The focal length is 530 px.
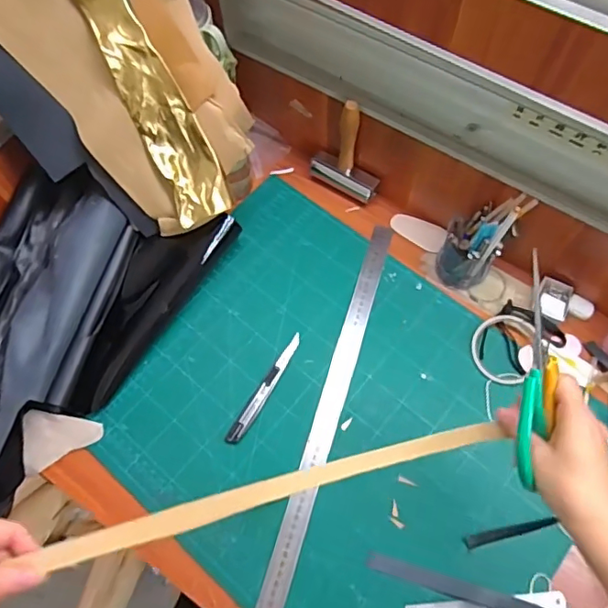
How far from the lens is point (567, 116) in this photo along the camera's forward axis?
519 mm

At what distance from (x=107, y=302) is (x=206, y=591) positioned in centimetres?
36.1

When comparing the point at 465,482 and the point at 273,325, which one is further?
the point at 273,325

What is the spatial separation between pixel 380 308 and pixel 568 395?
30.7 cm

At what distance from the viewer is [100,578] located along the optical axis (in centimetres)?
106.5

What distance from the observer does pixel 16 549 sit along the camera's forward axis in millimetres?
407

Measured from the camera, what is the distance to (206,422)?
2.156 ft

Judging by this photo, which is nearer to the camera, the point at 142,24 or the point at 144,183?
the point at 142,24

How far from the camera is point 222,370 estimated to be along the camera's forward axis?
0.68 m

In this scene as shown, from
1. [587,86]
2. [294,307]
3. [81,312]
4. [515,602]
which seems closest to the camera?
[587,86]

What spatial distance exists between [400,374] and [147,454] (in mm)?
325

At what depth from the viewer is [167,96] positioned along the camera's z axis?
23.97 inches

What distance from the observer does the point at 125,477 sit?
0.63 meters

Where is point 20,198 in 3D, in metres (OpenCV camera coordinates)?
(-0.376, -0.140, 0.708)

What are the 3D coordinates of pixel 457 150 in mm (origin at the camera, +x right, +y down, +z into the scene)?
(193, -193, 667)

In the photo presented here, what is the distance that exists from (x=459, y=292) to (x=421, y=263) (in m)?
0.07

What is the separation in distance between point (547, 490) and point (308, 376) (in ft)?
1.08

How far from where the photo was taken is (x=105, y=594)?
3.504 ft

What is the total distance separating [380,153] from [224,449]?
1.458ft

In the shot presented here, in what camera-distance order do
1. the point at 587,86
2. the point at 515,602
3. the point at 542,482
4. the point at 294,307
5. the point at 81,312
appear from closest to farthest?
the point at 542,482
the point at 587,86
the point at 515,602
the point at 81,312
the point at 294,307

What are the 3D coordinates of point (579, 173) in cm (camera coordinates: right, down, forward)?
(32.0, -15.2, 61.3)

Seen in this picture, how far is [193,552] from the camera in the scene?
59.0 cm
